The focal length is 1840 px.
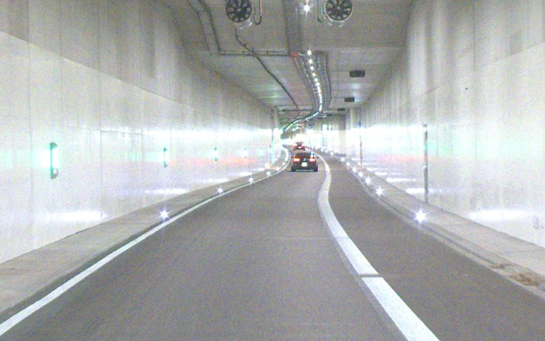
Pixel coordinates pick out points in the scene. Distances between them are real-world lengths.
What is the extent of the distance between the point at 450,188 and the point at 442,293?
1120 inches

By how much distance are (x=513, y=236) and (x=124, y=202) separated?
9.86 m

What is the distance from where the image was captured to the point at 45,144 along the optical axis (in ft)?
87.0

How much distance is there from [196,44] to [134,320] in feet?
146

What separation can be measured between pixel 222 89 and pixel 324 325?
58119mm

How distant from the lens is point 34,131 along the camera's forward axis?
25424 millimetres

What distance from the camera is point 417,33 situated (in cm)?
6132

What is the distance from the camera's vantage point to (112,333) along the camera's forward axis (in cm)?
1550

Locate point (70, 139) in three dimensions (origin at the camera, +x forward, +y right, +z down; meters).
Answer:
(29.51, -3.23, -0.50)

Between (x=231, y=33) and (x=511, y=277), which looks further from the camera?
(x=231, y=33)

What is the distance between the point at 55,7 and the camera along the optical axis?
28.2 m

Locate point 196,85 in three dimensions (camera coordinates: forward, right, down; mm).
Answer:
(59896, -2458, -2742)

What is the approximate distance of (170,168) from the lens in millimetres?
49995

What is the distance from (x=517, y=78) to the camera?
32.2 metres

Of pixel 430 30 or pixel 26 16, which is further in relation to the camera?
pixel 430 30

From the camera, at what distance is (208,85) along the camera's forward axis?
213ft

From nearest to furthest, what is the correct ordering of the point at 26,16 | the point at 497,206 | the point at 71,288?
the point at 71,288 < the point at 26,16 < the point at 497,206

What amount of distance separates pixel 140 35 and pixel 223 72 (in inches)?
1350

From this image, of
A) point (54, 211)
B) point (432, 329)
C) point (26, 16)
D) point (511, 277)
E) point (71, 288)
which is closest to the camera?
point (432, 329)

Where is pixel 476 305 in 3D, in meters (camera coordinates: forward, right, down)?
(18.54, 2.05, 1.35)

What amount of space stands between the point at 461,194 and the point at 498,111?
9134 mm

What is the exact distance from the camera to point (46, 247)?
26.4 metres

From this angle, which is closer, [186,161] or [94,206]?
[94,206]
